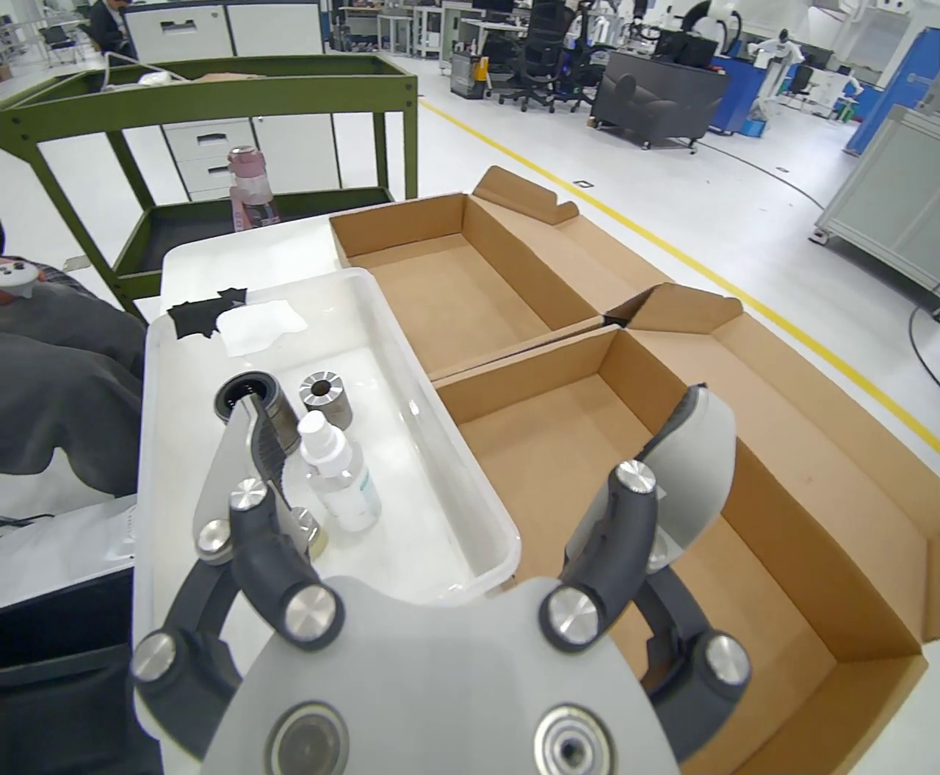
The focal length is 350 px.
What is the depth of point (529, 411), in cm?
36.3
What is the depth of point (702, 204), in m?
2.330
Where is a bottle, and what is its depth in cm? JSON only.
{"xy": [341, 480], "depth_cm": 22.6}
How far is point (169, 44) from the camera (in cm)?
113.9
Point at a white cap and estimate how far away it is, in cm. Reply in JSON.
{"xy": [324, 448], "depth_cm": 20.6}
